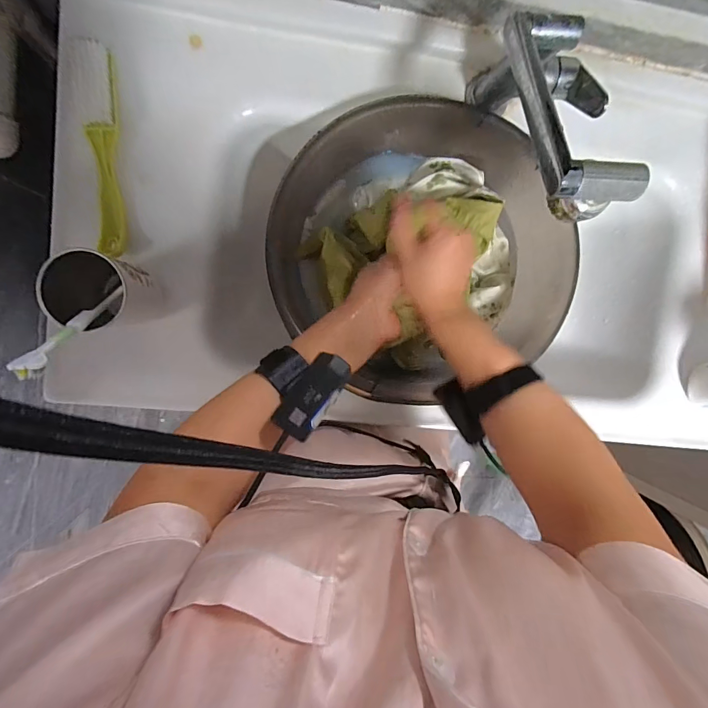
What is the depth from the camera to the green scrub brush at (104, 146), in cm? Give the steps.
Edges: (88, 38), (111, 258)
True size parallel to the image plane: about 25.3 cm
Size in the image = sqrt((111 - 88)^2 + (258 - 38)^2) = 221 px
Focal length: about 390 px
Depth = focal length * true size / size in the image = 390 * 25.3 / 221 = 44.6 cm
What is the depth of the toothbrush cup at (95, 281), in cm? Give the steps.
Edges: (36, 281), (164, 302)
True size parallel to the image plane: about 14.2 cm
Size in the image = sqrt((164 - 36)^2 + (302 - 281)^2) = 130 px
Depth = focal length * true size / size in the image = 390 * 14.2 / 130 = 42.6 cm
